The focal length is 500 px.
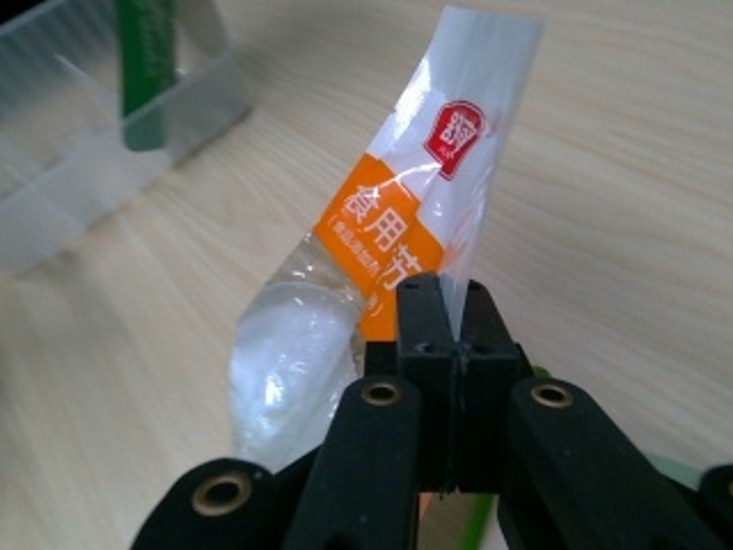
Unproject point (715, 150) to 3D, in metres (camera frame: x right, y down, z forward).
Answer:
(0.178, -0.064, 0.244)

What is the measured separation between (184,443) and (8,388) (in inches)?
5.24

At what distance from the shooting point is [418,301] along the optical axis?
9.6cm

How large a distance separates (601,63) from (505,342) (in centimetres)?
30.3

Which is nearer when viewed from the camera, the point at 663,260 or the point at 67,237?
the point at 663,260

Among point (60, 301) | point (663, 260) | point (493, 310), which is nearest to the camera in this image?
point (493, 310)

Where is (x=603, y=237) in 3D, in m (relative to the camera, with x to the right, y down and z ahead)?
(0.114, -0.018, 0.233)

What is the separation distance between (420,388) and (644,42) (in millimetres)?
334

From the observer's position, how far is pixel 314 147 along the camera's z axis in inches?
13.54

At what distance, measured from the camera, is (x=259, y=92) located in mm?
411

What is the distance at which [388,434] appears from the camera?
62 millimetres

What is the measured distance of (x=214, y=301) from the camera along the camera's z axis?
28.4 centimetres

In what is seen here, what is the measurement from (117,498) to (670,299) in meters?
0.26

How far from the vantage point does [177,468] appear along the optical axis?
0.747ft

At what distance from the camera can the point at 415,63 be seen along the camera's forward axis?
372 mm

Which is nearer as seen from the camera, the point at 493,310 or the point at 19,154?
the point at 493,310

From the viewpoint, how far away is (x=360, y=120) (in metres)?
0.35
